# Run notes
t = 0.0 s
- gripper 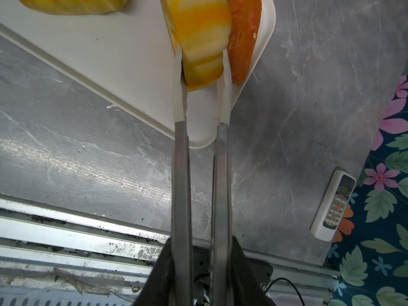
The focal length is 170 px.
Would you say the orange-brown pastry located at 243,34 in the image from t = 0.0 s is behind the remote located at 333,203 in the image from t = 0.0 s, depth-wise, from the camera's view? no
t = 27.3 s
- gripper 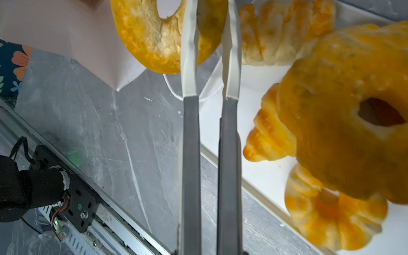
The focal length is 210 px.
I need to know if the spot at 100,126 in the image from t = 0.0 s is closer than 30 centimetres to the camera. yes
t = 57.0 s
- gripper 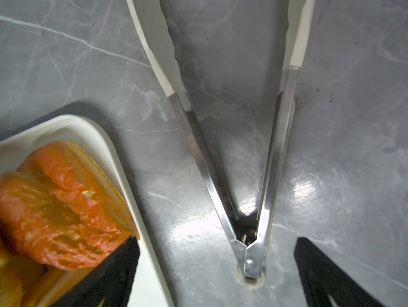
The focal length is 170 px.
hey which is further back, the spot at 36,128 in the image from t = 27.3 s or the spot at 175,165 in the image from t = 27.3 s the spot at 36,128 in the image from t = 27.3 s
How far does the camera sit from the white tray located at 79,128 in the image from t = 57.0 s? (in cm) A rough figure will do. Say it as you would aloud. fifteen centimetres
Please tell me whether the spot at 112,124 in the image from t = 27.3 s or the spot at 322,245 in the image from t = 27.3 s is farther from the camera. the spot at 112,124 in the image from t = 27.3 s
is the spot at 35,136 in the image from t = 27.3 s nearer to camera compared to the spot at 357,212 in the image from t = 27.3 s no
